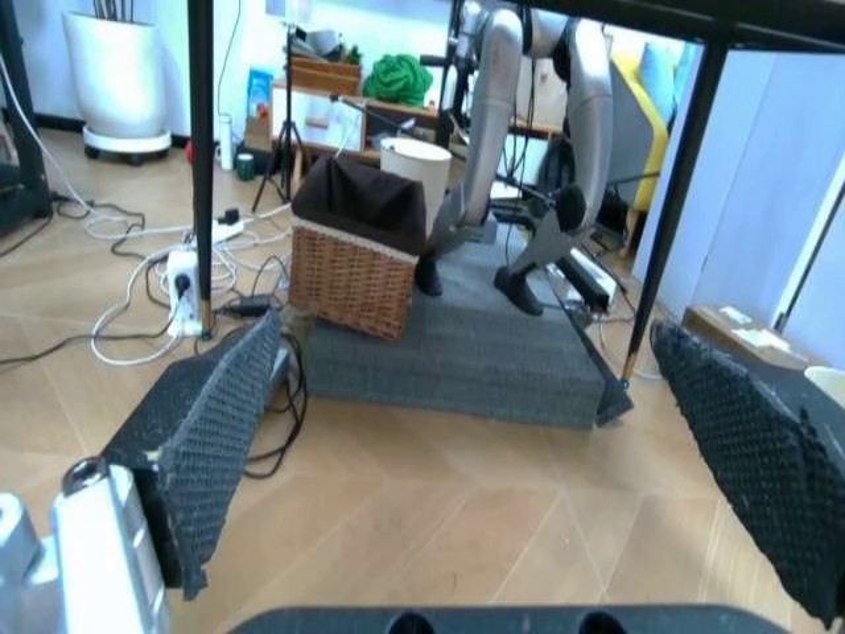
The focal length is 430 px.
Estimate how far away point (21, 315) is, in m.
1.153
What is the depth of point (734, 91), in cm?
153.6
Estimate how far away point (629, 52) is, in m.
2.461
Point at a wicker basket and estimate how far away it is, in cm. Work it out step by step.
Location: (350, 280)
Endpoints: (293, 262), (408, 299)
Apparent size = √((408 - 293)² + (299 - 262)²) = 121 px
Real size ≈ 28.2 cm
Distance = focal length × real size / apparent size = 430 × 28.2 / 121 = 100.2 cm
